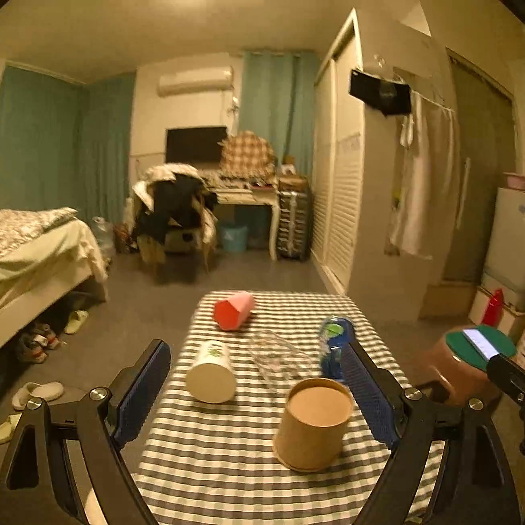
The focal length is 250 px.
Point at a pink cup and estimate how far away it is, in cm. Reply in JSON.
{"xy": [234, 309], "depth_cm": 47.6}
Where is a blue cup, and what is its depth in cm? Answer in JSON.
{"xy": [335, 343], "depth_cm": 36.4}
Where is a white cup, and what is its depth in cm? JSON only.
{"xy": [210, 377], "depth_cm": 30.6}
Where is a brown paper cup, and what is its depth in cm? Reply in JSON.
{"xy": [315, 428], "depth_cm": 19.5}
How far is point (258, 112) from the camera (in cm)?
237.2
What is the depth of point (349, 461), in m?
0.221
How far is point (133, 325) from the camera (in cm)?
134.2
